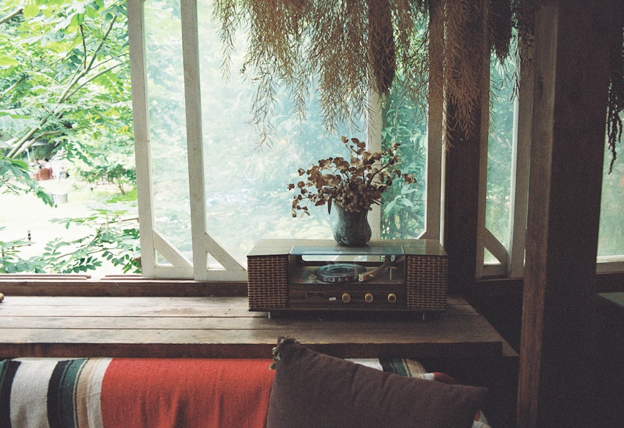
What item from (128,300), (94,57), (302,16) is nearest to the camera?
(302,16)

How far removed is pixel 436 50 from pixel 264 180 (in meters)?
1.24

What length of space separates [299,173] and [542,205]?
3.58 ft

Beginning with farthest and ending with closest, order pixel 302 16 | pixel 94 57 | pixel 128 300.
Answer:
pixel 94 57 → pixel 128 300 → pixel 302 16

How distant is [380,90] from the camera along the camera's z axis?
133cm

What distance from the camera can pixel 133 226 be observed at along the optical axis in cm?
365

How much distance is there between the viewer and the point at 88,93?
3.27m

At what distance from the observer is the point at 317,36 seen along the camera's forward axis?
3.90 feet

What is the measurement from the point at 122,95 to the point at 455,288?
8.40 ft

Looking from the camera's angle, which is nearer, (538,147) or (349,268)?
(538,147)

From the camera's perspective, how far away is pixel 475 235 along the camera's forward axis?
216 cm

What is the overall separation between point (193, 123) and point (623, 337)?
2095 mm

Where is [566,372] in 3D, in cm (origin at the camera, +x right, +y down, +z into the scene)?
(64, 40, 122)

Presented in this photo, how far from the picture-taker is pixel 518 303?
222 centimetres

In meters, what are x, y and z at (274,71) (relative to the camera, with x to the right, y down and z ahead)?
(-0.10, -0.37, 1.25)

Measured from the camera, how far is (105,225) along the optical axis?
3.47m

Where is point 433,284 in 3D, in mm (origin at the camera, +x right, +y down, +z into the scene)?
(461, 268, 1852)

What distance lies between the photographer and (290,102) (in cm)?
218

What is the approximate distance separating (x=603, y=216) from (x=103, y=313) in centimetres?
228

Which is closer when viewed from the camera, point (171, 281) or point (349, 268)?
point (349, 268)

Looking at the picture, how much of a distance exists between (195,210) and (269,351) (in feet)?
2.71

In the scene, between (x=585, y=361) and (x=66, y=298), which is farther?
(x=66, y=298)

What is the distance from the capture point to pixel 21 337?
180 cm
